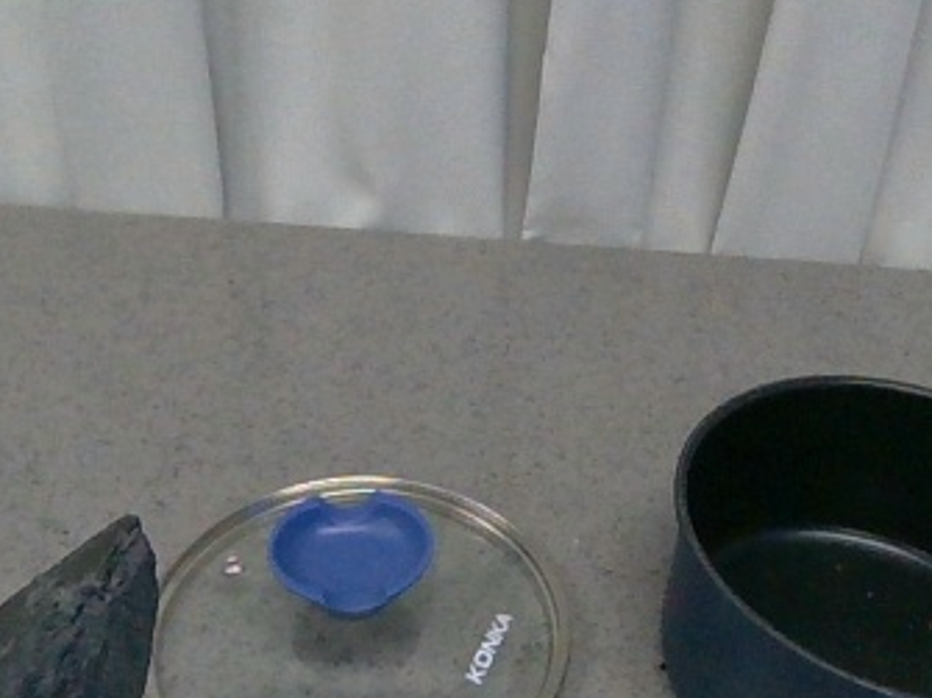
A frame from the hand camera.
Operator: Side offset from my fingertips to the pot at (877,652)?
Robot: From here, 13.9 cm to the right.
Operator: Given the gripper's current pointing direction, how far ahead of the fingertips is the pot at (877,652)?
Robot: Approx. 24.8 cm.
